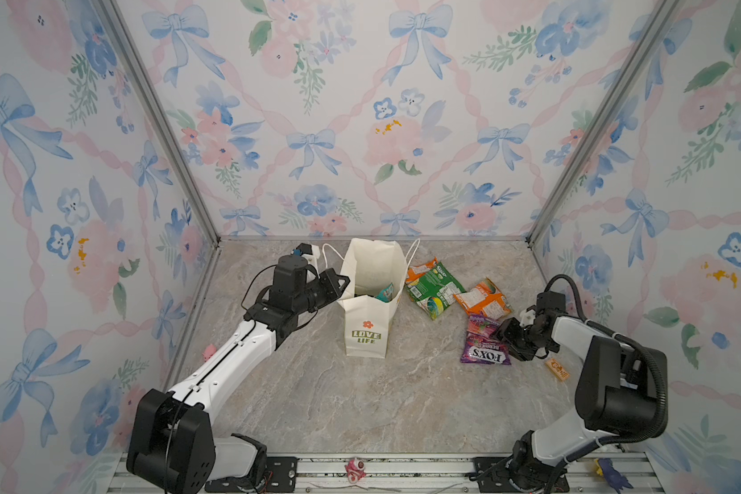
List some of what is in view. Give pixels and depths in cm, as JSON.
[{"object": "aluminium base rail", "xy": [401, 487], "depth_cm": 74.2}, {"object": "purple toy figure", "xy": [605, 469], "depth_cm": 74.5}, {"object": "pink toy figure", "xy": [354, 470], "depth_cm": 72.1}]
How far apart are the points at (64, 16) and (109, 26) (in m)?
0.11
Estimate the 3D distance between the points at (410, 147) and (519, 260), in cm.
56.3
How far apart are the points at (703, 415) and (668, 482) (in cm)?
20.3
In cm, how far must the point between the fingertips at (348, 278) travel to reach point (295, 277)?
21.3
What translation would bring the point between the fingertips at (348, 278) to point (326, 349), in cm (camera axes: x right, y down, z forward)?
-6.4, 20.4, 13.9
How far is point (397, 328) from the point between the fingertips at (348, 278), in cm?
28.1
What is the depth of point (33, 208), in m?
0.54
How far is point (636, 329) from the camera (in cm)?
81.1
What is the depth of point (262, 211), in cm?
118.0
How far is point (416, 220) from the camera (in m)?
1.23
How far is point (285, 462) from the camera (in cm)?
76.8
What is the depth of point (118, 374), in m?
0.76
